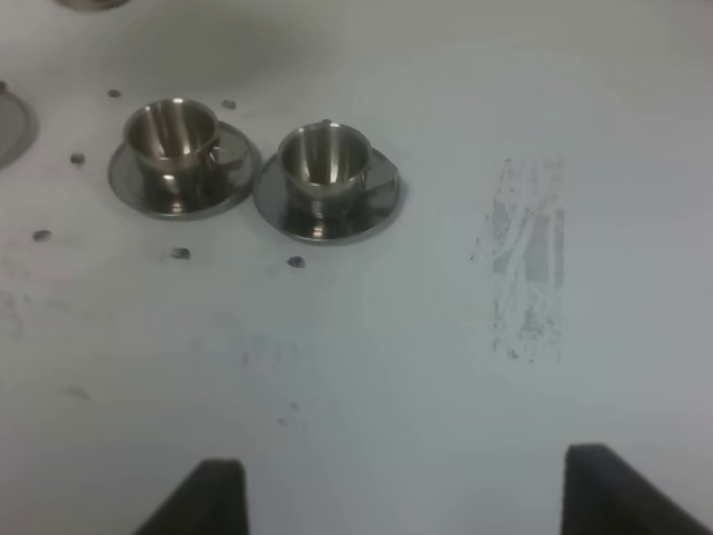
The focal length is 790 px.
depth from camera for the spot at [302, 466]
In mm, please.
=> 384 millimeters.
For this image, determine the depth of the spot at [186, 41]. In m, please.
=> 0.625 meters.
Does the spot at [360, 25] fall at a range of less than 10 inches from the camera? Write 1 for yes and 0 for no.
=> 0
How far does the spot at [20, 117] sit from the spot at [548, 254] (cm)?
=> 36.6 centimeters.
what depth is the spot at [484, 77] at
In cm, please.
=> 59.5 centimeters.
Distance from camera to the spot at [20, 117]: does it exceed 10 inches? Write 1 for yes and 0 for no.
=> 1
